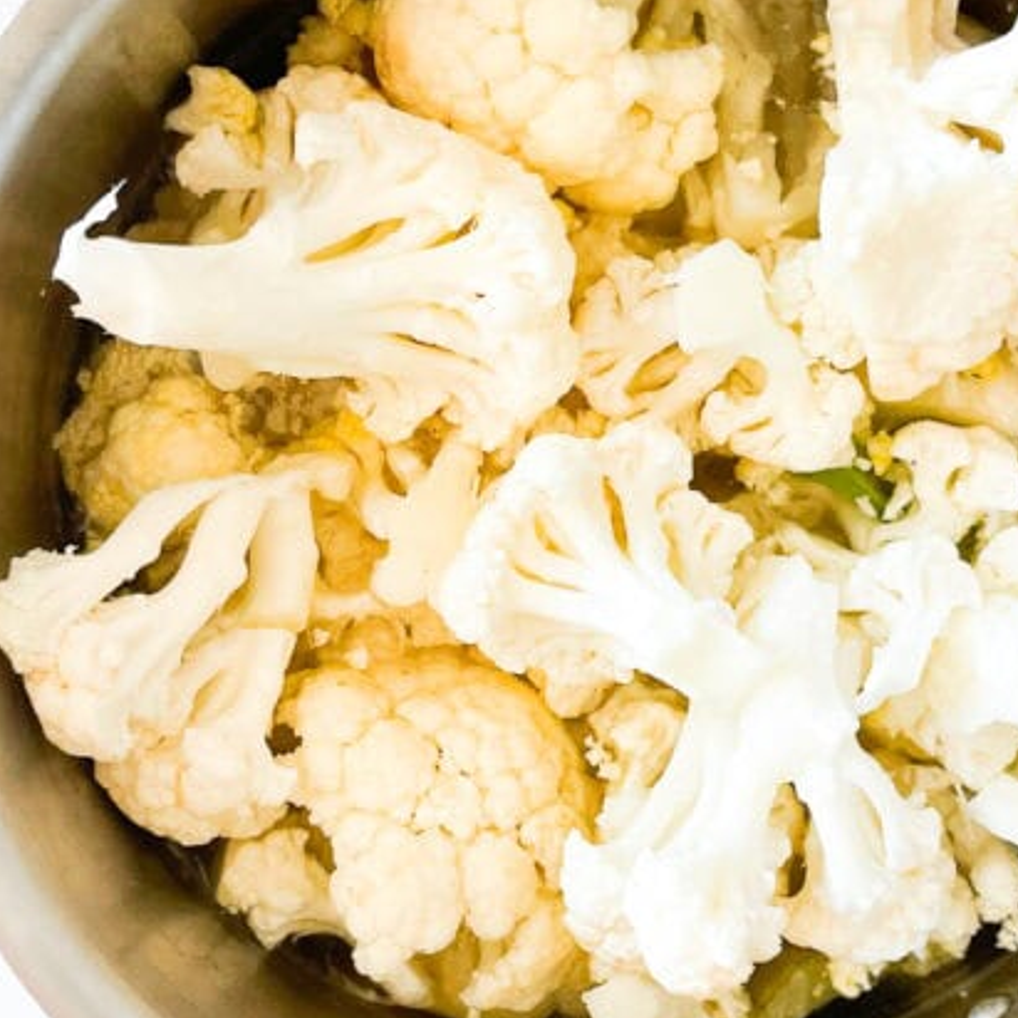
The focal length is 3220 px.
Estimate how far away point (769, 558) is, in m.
0.57
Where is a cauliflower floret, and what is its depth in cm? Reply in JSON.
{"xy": [355, 266], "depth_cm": 55.3}
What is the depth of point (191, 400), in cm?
57.3
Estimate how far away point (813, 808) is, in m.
0.55
